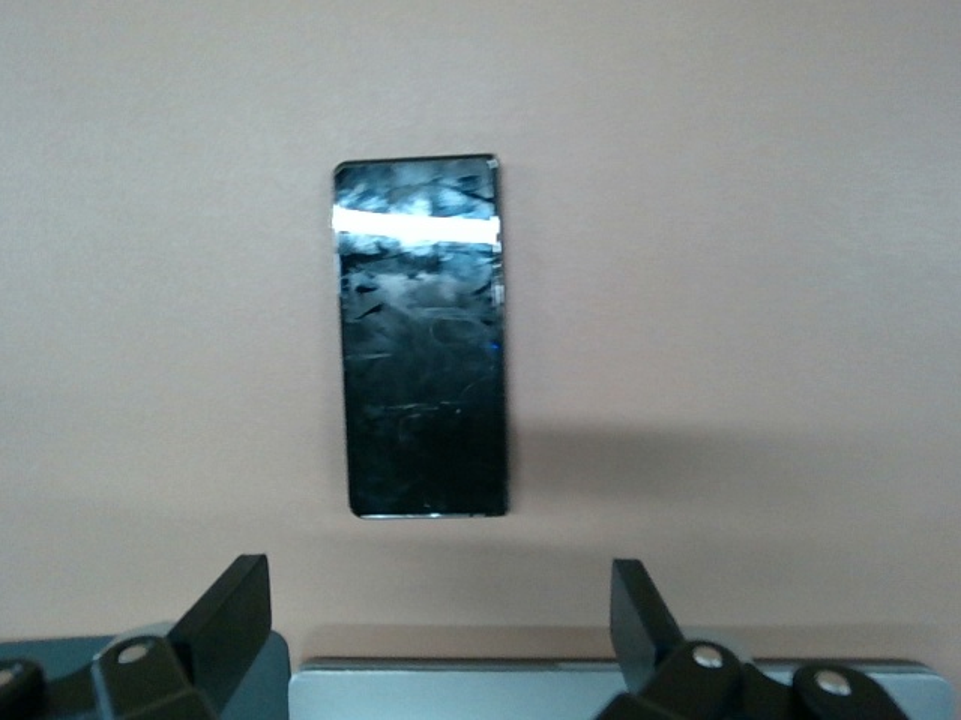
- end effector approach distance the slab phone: 0.100 m
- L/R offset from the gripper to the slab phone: Left by 0.015 m
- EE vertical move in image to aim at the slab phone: Up
